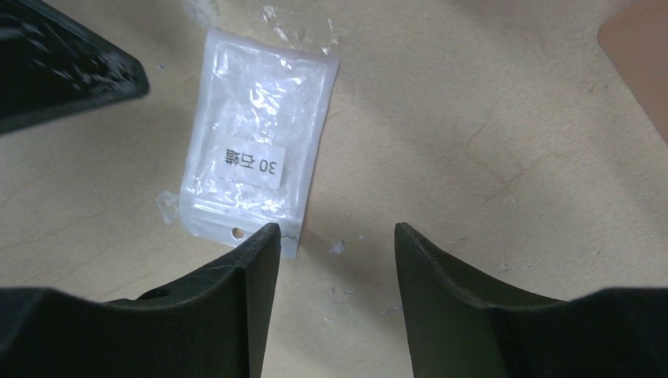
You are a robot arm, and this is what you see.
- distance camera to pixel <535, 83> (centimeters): 14.4
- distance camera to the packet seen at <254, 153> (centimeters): 15.8
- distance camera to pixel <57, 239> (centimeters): 17.9
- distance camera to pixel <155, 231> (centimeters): 17.3
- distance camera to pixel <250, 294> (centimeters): 9.8
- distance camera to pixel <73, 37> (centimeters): 10.2
